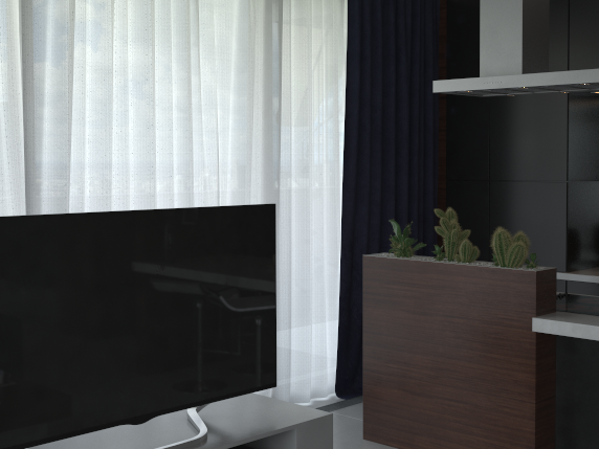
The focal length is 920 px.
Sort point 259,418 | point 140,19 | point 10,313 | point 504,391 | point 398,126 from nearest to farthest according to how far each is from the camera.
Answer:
point 10,313
point 259,418
point 504,391
point 140,19
point 398,126

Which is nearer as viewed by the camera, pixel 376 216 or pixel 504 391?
pixel 504 391

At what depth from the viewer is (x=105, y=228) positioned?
3011 mm

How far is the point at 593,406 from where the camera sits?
13.3 feet

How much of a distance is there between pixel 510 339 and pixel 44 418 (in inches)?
84.2

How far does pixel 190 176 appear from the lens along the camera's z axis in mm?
4840

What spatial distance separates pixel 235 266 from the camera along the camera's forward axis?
3.39 metres

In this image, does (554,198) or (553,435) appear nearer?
(553,435)

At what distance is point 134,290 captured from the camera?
310 cm

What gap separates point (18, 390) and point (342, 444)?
7.51 feet

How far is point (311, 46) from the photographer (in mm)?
5404

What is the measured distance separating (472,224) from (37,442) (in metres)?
3.82

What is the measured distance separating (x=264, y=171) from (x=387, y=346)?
1279 mm

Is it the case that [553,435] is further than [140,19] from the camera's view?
No

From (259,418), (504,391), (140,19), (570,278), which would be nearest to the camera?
(259,418)

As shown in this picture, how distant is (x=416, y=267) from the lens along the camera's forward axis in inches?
178

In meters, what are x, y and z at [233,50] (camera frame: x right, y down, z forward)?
(-0.36, -0.96, 5.10)

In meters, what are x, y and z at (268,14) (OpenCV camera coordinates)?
(-0.17, -1.19, 5.24)

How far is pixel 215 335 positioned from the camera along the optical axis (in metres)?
3.35

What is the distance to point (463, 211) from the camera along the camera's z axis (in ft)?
20.2

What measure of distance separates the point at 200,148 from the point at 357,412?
1.77 meters

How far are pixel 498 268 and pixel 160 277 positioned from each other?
170 cm

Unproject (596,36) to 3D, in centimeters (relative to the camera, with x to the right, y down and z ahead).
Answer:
(177, -112, 538)
